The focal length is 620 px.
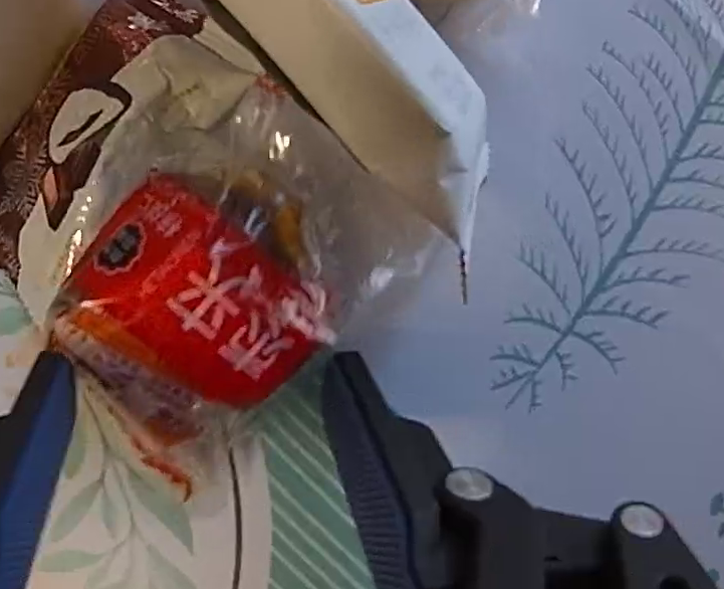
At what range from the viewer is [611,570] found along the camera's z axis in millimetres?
76

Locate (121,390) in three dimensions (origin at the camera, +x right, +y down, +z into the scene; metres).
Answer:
(-0.045, 0.019, 0.110)

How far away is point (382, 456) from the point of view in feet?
0.30

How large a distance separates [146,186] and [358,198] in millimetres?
42

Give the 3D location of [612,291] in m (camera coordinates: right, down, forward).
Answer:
(0.060, 0.001, 0.139)

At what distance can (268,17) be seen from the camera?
84 millimetres

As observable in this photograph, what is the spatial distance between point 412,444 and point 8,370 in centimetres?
10.0

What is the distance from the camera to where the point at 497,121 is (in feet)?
0.47

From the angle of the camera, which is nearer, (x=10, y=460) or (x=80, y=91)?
(x=10, y=460)

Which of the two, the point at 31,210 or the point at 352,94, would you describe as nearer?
the point at 352,94

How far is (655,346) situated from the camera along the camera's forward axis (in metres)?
0.14

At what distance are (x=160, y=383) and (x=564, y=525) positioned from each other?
0.247 ft

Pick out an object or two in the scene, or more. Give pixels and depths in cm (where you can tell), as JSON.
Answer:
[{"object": "brown packet", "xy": [75, 129], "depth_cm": 12.2}, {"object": "table", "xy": [696, 116], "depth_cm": 14.5}, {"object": "red-labelled clear packet", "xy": [206, 299]}]

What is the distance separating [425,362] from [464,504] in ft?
0.18

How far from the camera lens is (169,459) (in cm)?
12.6

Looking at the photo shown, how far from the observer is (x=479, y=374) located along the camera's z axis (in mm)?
136

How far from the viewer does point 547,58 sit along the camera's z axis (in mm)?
146

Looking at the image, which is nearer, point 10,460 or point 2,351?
point 10,460
